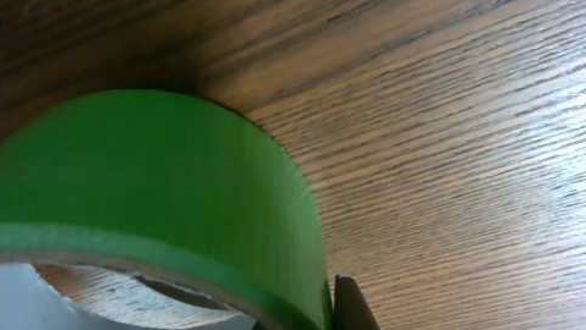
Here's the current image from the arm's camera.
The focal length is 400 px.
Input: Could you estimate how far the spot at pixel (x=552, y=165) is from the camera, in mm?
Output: About 97 millimetres
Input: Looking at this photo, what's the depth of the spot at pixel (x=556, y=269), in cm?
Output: About 11 centimetres
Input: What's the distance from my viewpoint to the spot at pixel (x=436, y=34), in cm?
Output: About 8 centimetres
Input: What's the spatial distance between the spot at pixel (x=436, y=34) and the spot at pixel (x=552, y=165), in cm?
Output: About 5 centimetres
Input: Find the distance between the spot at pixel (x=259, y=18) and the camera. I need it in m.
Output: About 0.09 metres
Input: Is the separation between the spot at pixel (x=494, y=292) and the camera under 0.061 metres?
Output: No
